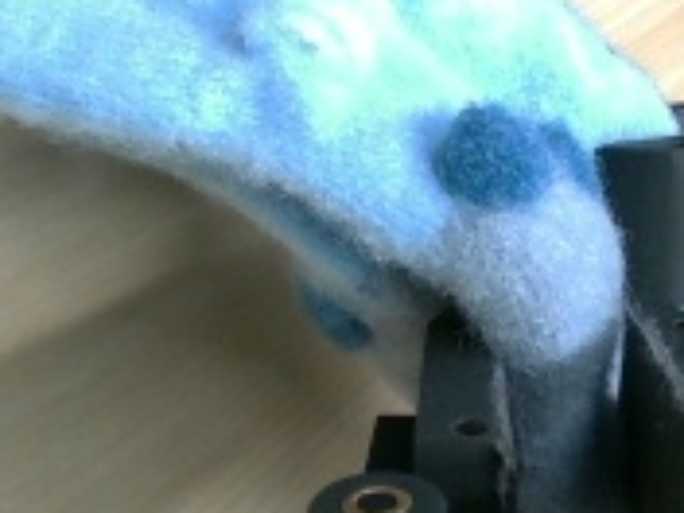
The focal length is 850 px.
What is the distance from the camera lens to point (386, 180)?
0.254 ft

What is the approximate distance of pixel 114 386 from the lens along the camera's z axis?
0.433ft

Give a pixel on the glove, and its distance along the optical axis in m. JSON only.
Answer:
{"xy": [328, 87], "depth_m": 0.078}

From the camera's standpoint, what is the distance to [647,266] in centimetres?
11.7

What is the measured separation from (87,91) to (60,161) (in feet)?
0.22

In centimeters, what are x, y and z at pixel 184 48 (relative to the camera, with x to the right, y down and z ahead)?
(-1.3, -1.8, 7.8)

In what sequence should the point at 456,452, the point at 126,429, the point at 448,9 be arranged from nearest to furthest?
1. the point at 456,452
2. the point at 448,9
3. the point at 126,429

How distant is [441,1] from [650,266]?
5.2 cm

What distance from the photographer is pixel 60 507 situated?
0.12 metres

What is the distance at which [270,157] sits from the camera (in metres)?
0.08

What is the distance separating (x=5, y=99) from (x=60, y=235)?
61 mm

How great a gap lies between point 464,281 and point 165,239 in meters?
0.08

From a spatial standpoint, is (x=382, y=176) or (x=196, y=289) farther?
(x=196, y=289)

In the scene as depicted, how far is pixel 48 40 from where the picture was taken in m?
0.08

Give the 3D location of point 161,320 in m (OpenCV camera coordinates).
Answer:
(-0.028, 0.011, 0.141)

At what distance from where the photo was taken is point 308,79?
0.08 meters

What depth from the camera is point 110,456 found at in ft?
0.42

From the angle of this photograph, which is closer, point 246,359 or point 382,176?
point 382,176
